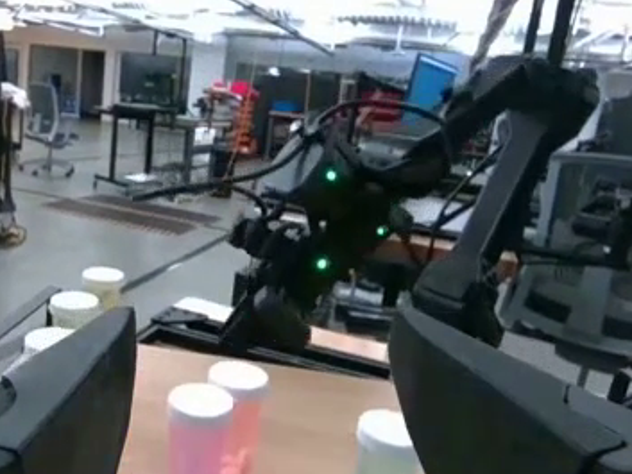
Input: depth of the surface at x=169, y=45
Use m.
Output: 5.27 meters
Input: Please tell me the depth of the surface at x=97, y=204 as seen from the camera. Use m.
Output: 5.28 meters
Input: Depth-wise, which is further back, the surface at x=67, y=56 or the surface at x=589, y=419?
Output: the surface at x=67, y=56
Input: what depth is the surface at x=49, y=269 at
Use m.
Output: 3.47 meters
